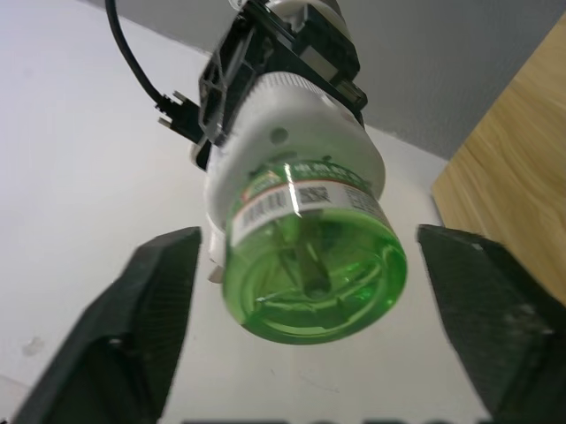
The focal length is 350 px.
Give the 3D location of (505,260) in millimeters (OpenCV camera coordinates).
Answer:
(48, 11, 73)

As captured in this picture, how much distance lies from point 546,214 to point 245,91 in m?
0.341

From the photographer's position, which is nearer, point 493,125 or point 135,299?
point 135,299

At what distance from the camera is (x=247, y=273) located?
0.092 m

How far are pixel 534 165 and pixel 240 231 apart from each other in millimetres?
403

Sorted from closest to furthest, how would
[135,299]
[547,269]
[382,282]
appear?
[135,299]
[382,282]
[547,269]

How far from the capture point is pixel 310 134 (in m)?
0.109

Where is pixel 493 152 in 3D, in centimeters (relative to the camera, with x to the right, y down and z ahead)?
(27.8, -7.2, 45.2)

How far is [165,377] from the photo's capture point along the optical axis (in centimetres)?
7.5

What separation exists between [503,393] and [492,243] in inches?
1.22

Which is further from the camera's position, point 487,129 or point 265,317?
point 487,129

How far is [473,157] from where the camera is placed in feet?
1.623

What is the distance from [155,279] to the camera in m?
0.071

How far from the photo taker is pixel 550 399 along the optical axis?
6.2 cm

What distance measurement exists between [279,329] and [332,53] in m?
0.122

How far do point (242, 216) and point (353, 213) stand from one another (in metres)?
0.029

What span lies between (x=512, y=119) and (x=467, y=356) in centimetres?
45.7

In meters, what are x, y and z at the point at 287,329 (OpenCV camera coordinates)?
(0.002, 0.036, 0.104)

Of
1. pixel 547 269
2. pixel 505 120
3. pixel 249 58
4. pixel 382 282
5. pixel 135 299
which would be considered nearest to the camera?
pixel 135 299

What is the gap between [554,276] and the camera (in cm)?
30.0

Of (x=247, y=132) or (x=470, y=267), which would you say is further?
(x=247, y=132)

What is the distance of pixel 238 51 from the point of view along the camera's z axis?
0.483 ft

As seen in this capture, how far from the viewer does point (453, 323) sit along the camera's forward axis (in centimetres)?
8.5
